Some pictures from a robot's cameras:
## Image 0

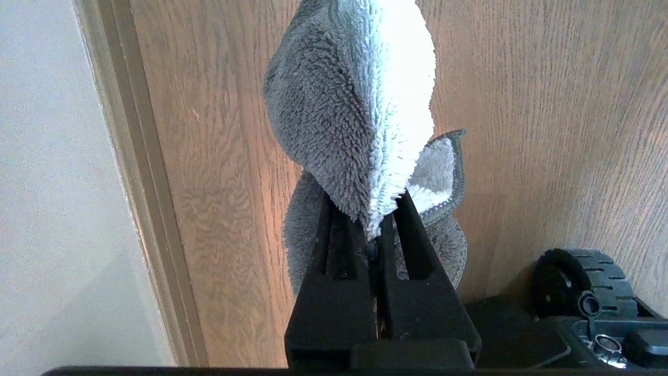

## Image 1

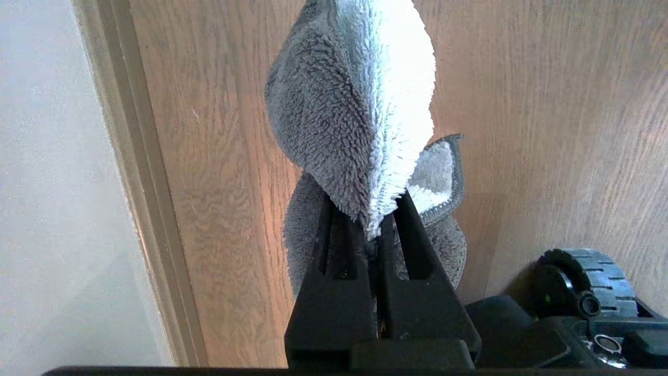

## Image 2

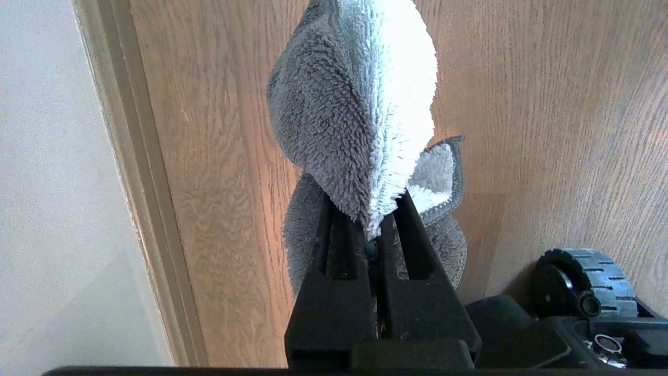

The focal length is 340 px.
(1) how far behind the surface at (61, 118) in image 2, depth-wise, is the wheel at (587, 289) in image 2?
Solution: about 8.6 centimeters
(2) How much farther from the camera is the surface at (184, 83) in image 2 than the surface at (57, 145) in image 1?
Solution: 10.4 centimeters
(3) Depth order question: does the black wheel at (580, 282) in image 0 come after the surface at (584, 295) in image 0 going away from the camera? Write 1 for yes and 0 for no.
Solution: 1
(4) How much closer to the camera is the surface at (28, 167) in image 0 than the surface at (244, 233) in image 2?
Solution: 22.7 centimeters
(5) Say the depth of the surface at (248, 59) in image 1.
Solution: about 41.7 centimeters
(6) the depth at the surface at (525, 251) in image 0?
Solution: about 52.0 centimeters
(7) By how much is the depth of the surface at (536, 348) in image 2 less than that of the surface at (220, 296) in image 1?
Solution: 23.0 centimeters
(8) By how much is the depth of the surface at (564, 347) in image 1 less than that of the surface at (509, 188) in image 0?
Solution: 14.9 centimeters
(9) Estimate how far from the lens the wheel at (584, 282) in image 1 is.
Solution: about 42.3 centimeters
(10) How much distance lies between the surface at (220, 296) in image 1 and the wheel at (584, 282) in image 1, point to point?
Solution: about 53.9 centimeters
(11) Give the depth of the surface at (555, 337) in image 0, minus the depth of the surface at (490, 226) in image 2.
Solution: -15.9 centimeters
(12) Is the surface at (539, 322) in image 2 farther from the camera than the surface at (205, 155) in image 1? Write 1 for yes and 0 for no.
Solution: 0
